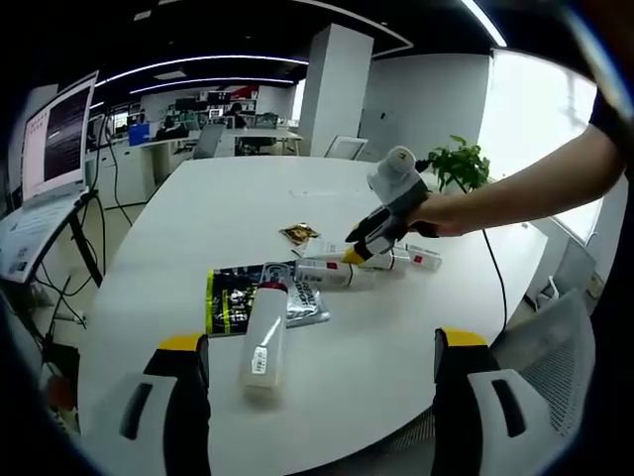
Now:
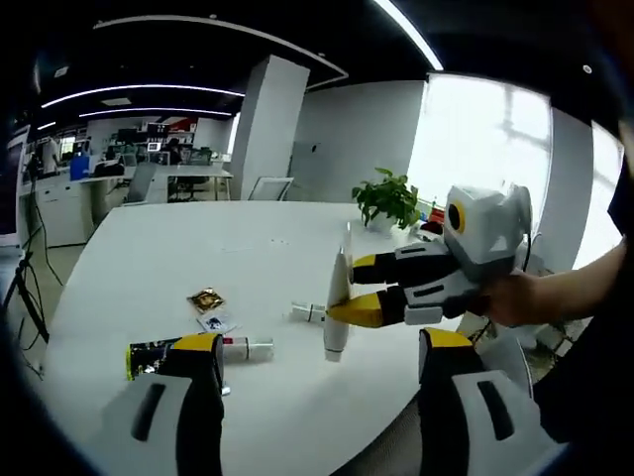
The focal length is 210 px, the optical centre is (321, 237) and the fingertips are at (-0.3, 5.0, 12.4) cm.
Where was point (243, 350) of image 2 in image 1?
[346, 275]
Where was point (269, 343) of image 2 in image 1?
[372, 272]
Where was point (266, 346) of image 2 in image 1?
[369, 275]
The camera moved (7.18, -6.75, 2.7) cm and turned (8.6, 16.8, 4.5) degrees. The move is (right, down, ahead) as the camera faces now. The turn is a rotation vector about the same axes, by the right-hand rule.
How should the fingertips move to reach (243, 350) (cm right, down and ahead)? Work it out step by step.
In image 1: (346, 275)
Lens distortion: too large to triangulate
Estimated depth ≈ 26.1 cm
Right of the camera ≈ -11.6 cm
Down from the camera ≈ 16.7 cm
Offset = (right, down, depth) − fingertips = (-11.6, 16.7, 26.1) − (-0.3, 5.0, 12.4) = (-11.3, 11.7, 13.7) cm
Between the fingers? no
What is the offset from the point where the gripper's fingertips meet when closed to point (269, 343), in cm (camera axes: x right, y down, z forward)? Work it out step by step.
In image 1: (372, 272)
Lens distortion: too large to triangulate
Estimated depth ≈ 28.6 cm
Right of the camera ≈ -8.0 cm
Down from the camera ≈ 16.3 cm
Offset = (right, down, depth) − fingertips = (-8.0, 16.3, 28.6) − (-0.3, 5.0, 12.4) = (-7.7, 11.3, 16.2) cm
Between the fingers? no
